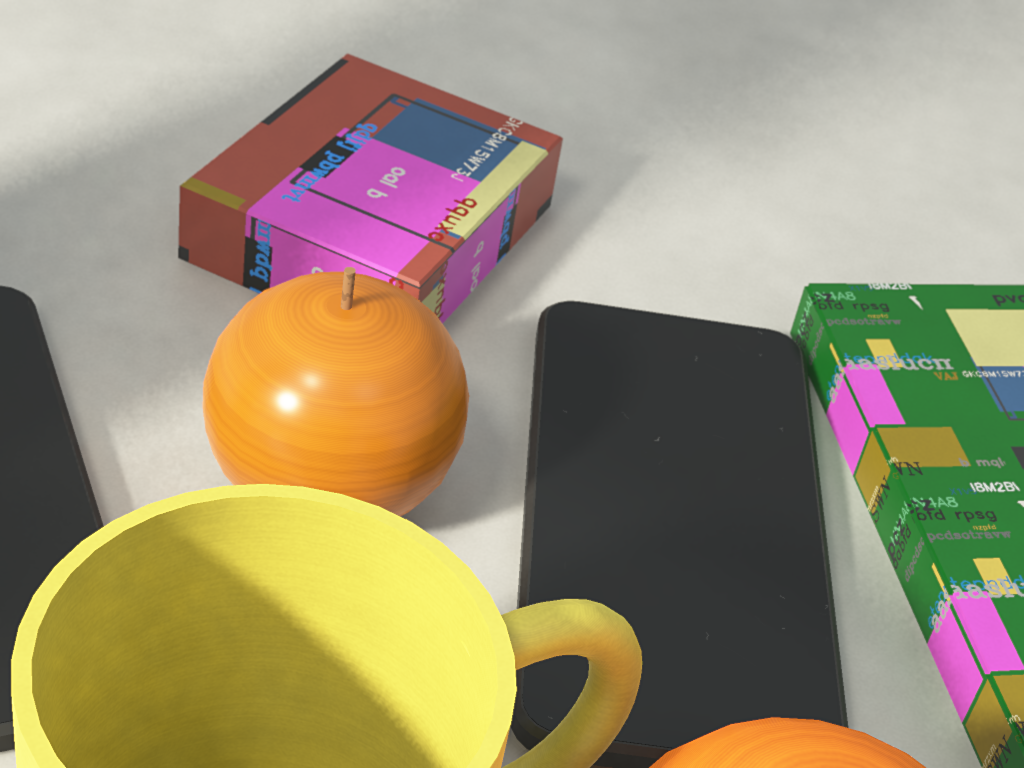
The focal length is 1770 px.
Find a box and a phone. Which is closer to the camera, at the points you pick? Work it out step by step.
Box: at (370, 188), depth ≈ 48.1 cm
Phone: at (678, 523), depth ≈ 42.4 cm
Comparison: 42.4 < 48.1
Closer: phone
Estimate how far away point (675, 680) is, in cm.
38.7
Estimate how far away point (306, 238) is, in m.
0.461
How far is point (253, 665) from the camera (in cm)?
33.7
